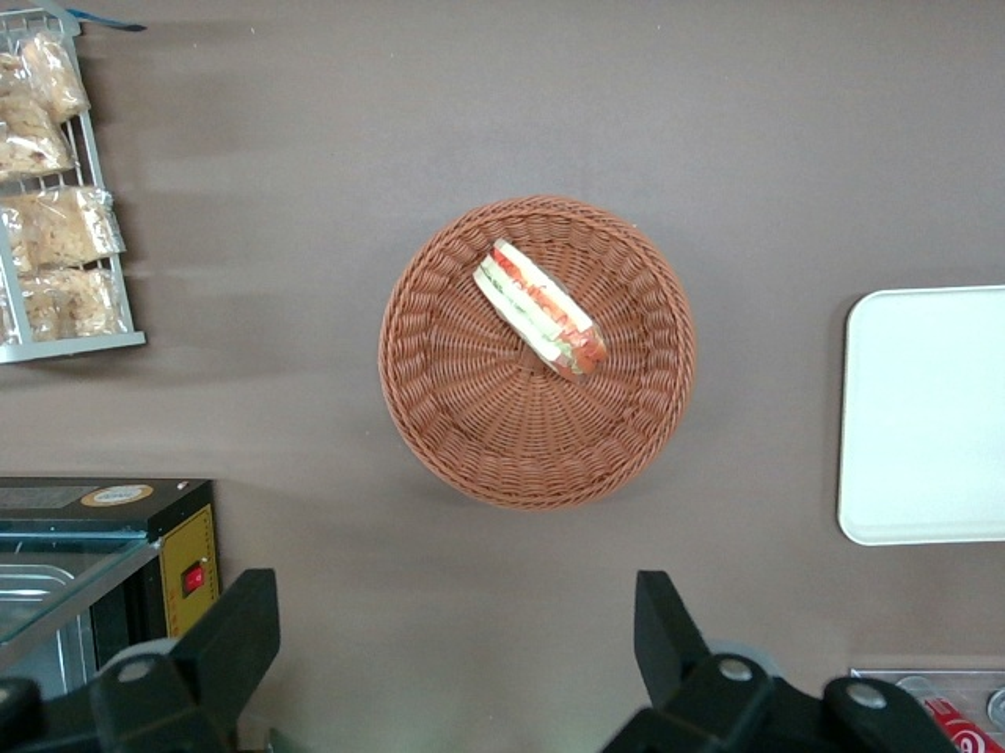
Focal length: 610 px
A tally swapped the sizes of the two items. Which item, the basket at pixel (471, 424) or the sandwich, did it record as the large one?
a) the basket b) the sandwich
b) the sandwich
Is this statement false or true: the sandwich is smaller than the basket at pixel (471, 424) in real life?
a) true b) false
a) true
